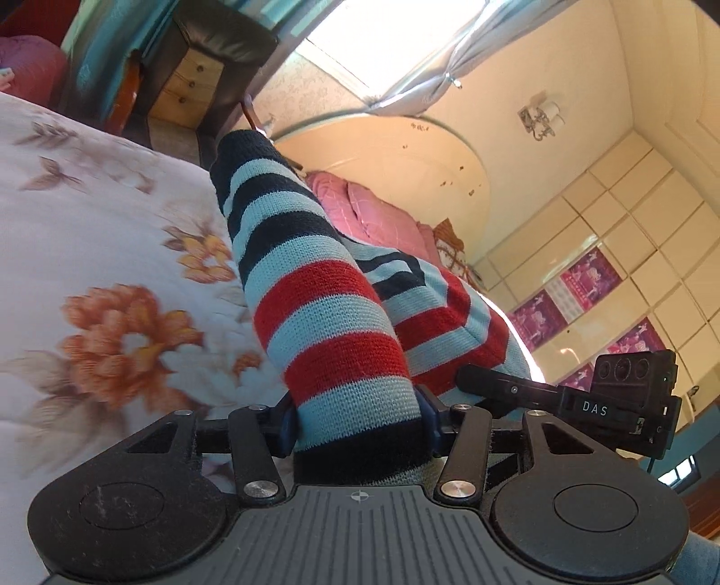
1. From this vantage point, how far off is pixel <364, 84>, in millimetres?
around 1364 millimetres
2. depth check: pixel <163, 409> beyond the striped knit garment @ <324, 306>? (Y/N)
Y
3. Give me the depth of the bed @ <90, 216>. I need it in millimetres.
around 174 millimetres
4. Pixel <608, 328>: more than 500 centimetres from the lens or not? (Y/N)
N
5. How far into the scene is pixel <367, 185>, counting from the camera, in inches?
around 71.7 inches
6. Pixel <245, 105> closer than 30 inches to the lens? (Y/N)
N
